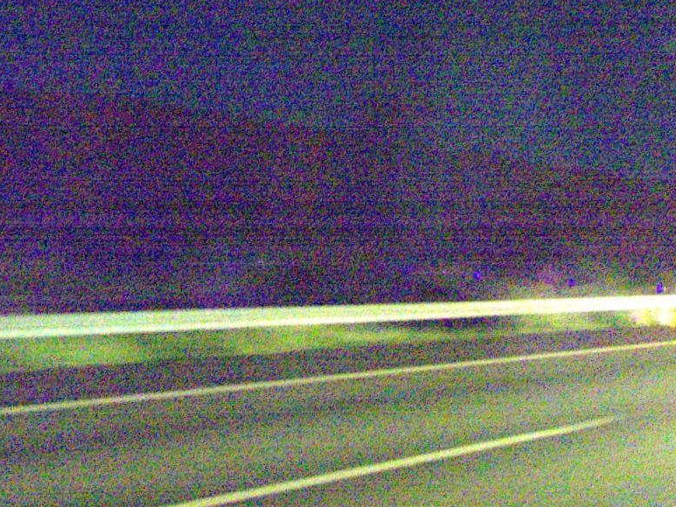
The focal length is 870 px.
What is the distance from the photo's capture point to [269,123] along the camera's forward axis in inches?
851

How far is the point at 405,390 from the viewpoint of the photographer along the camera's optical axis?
10.1 metres

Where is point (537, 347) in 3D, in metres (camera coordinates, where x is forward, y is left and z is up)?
(15.42, -3.52, -1.60)

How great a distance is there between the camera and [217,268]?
63.2 ft

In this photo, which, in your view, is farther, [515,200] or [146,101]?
[515,200]

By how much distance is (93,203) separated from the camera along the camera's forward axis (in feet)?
60.7

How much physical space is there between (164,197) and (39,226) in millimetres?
3013

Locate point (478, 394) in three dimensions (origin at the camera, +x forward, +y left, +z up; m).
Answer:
(9.83, -1.59, -1.53)

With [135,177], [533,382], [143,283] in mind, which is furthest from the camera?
[135,177]

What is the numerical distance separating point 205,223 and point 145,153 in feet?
7.02

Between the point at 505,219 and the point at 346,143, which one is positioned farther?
the point at 505,219

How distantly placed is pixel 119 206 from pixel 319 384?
32.1 feet

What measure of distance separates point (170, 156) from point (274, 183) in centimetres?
298

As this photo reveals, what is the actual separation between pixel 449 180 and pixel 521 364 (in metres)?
13.6

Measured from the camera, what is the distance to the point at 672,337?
17832mm

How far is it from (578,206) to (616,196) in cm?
243

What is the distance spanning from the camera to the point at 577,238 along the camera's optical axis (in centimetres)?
3053

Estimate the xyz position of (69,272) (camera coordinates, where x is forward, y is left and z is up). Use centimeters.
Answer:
(1724, 536, -35)

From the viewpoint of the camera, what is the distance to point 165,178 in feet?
64.5

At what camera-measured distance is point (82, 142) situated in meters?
18.4

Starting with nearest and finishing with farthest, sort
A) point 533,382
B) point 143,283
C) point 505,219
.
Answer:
1. point 533,382
2. point 143,283
3. point 505,219

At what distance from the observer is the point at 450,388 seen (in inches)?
408

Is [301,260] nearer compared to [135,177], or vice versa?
[135,177]
